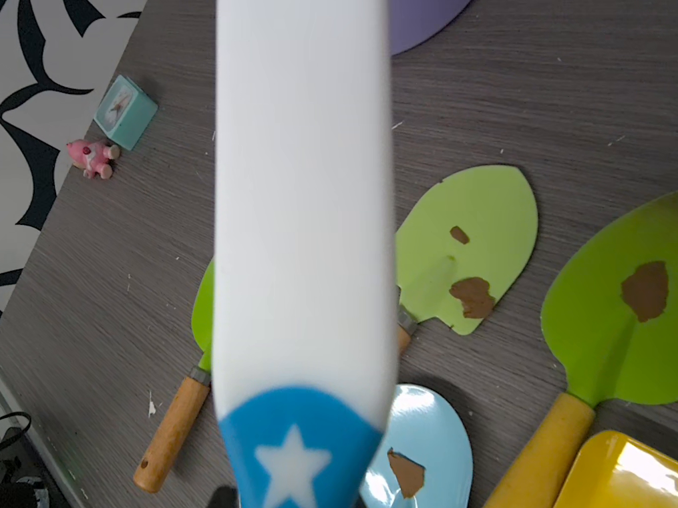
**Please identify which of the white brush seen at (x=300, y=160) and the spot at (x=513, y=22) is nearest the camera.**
white brush seen at (x=300, y=160)

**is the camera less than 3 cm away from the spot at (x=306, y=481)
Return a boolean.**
false

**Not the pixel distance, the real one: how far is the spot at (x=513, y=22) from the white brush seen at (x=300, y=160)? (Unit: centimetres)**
29.5

